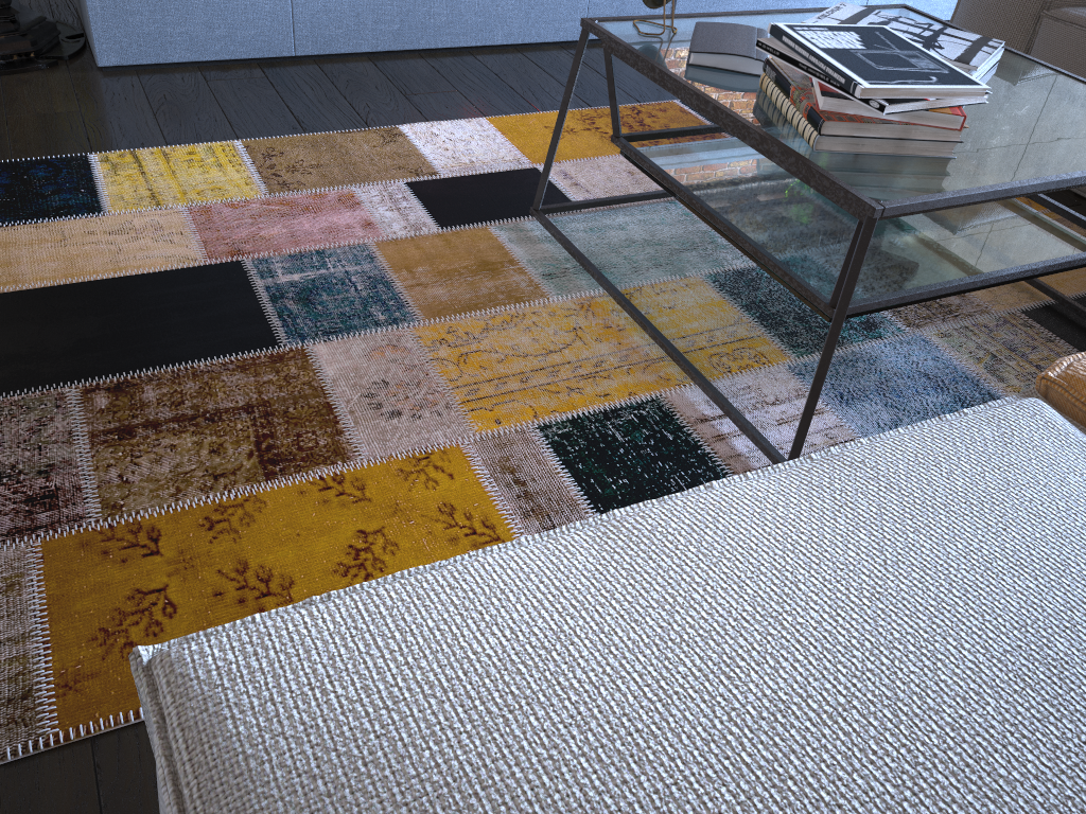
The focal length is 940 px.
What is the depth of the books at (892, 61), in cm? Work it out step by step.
Opposite edges: (771, 25), (986, 91)
Actual size ~ 31.4 cm
Size in the image = sqrt((986 - 771)**2 + (91 - 25)**2) = 225 px
Depth = focal length * actual size / size in the image = 940 * 31.4 / 225 = 131.2 cm
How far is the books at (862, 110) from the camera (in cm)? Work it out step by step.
Opposite edges: (813, 93), (964, 124)
Actual size ~ 21.9 cm
Size in the image = sqrt((964 - 813)**2 + (124 - 93)**2) = 154 px
Depth = focal length * actual size / size in the image = 940 * 21.9 / 154 = 133.7 cm
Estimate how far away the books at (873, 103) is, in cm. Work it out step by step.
Opposite edges: (757, 38), (985, 102)
Actual size ~ 33.3 cm
Size in the image = sqrt((985 - 757)**2 + (102 - 38)**2) = 237 px
Depth = focal length * actual size / size in the image = 940 * 33.3 / 237 = 132.1 cm
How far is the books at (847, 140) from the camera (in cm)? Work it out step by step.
Opposite edges: (759, 88), (954, 156)
Actual size ~ 30.0 cm
Size in the image = sqrt((954 - 759)**2 + (156 - 88)**2) = 207 px
Depth = focal length * actual size / size in the image = 940 * 30.0 / 207 = 136.2 cm
